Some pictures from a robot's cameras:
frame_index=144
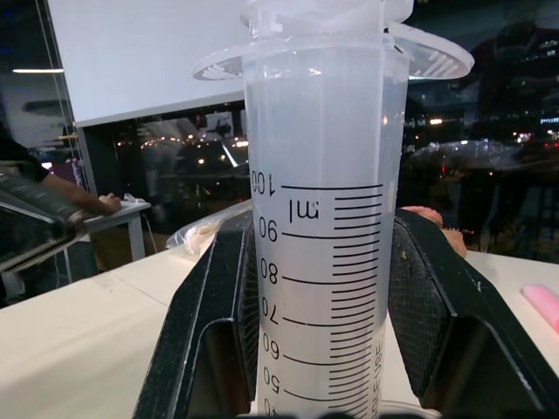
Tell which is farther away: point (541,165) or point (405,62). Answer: Point (541,165).
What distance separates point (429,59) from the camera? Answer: 7 centimetres.
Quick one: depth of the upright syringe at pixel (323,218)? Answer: 7 centimetres.
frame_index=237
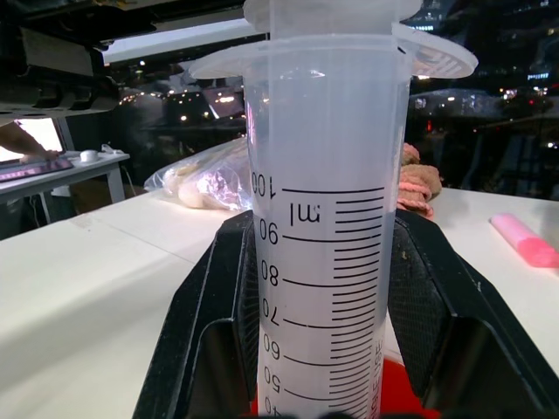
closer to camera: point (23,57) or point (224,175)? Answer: Point (23,57).
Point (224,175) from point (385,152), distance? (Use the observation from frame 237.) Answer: 53 centimetres.
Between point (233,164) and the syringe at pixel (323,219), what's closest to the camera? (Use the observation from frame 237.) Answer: The syringe at pixel (323,219).
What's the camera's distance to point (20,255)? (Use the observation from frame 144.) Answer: 9 centimetres.
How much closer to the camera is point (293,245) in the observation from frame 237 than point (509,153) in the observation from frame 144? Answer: 77 centimetres.
